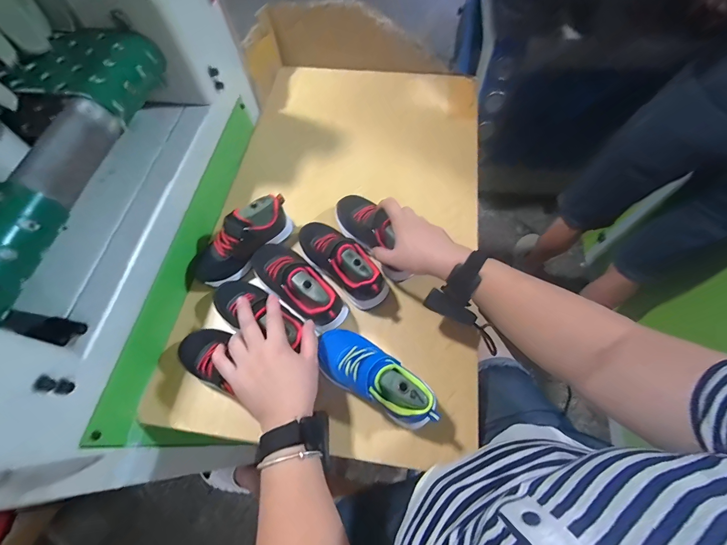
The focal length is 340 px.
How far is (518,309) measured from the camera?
1.279 feet

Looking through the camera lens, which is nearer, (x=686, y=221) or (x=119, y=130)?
(x=119, y=130)

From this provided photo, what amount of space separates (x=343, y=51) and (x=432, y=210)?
46.2 cm

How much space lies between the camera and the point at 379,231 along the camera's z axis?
50.5 centimetres

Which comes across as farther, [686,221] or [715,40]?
[686,221]

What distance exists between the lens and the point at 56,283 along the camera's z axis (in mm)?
419

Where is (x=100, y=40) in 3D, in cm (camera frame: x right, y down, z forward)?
(-36.4, -32.2, 46.5)

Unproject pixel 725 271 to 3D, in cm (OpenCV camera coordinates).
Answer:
(75.4, -0.2, 69.8)

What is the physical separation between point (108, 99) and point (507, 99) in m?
1.019

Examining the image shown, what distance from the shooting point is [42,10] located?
44.1 cm

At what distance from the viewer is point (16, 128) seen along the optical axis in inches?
19.38

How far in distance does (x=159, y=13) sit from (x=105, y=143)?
192 millimetres

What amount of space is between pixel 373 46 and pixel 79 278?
28.40 inches

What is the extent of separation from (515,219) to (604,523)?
137.3 cm

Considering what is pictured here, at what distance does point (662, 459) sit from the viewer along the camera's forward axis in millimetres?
216

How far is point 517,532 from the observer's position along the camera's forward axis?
0.733 ft

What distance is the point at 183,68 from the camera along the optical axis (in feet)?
1.690

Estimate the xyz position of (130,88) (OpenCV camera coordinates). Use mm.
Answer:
(-314, -249, 453)

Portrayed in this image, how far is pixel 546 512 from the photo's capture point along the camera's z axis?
22.8 centimetres

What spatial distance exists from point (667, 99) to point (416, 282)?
540 mm

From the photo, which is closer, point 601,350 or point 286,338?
point 601,350

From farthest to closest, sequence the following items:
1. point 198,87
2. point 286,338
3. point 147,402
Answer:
point 198,87, point 147,402, point 286,338

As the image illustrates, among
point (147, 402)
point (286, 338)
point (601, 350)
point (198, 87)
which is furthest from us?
point (198, 87)
